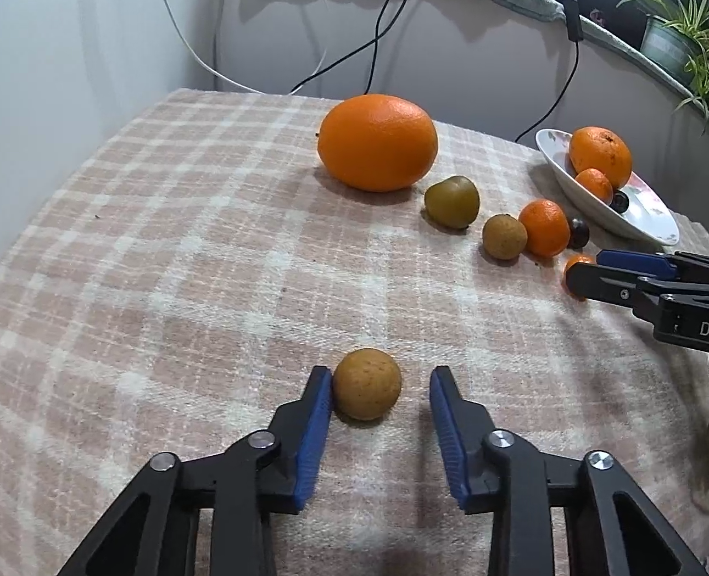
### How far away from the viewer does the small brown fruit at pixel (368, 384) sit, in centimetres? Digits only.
10.8

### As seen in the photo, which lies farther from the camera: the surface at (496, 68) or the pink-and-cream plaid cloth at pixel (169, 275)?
surface at (496, 68)

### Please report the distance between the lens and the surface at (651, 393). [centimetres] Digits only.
13.2

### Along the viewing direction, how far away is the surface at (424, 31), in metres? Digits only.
0.351

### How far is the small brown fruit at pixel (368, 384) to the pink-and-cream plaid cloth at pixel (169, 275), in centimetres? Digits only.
10.8

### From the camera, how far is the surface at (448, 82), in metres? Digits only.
0.404

